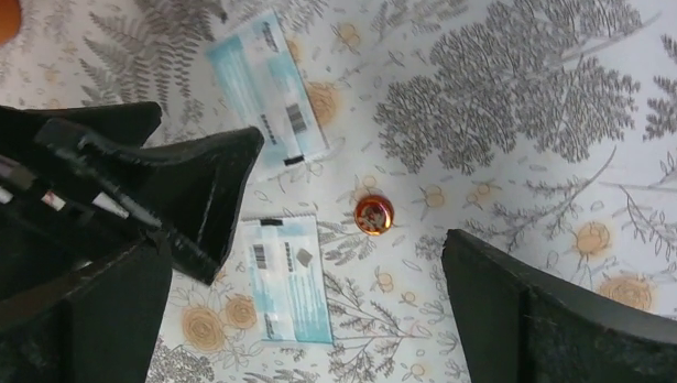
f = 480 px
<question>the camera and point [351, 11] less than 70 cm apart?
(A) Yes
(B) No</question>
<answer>A</answer>
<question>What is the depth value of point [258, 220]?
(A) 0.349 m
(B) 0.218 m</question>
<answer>A</answer>
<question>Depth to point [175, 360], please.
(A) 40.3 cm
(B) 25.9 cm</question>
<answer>A</answer>
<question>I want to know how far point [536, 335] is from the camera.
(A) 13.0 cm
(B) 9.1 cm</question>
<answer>B</answer>
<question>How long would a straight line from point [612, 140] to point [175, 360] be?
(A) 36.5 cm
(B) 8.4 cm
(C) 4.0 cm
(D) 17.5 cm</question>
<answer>A</answer>
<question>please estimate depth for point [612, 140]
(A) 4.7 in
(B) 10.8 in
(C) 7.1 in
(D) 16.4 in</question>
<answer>B</answer>
